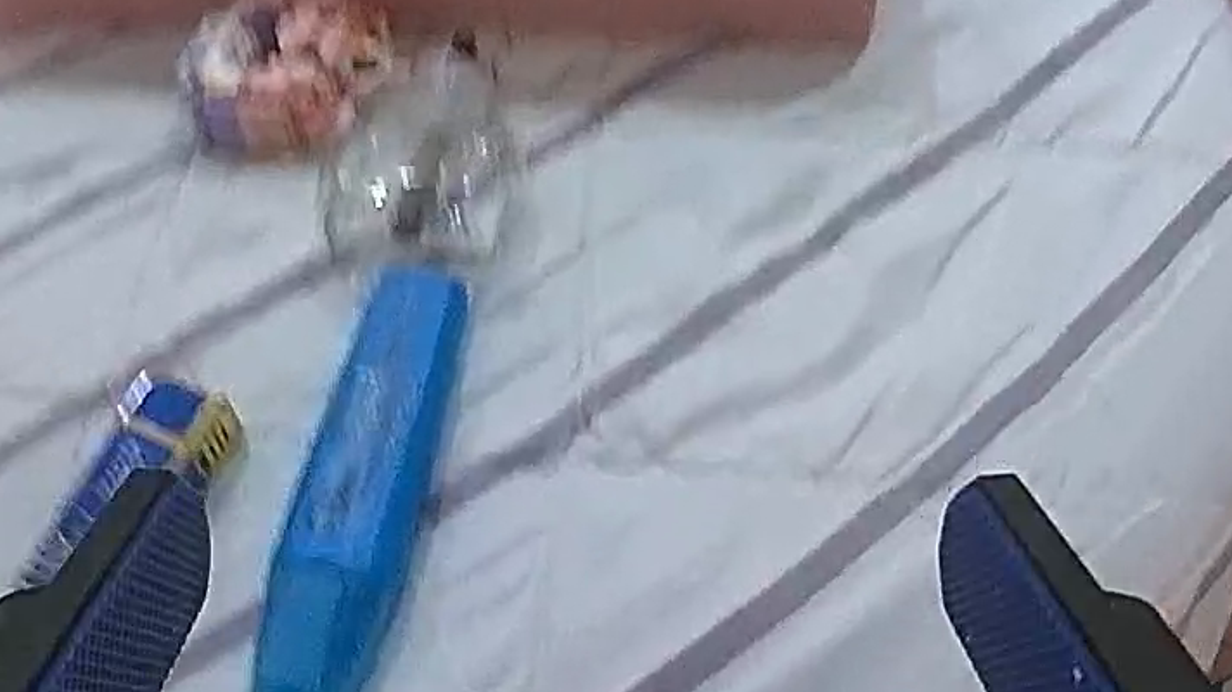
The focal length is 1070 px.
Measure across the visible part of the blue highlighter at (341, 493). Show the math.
Real size ≈ 2.6 cm
Edges: (297, 480), (423, 518)
Size in the image = √((423 - 297)² + (518 - 480)²) = 132 px
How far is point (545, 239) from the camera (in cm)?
24.9
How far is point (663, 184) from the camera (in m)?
0.259
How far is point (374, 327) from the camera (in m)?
0.226
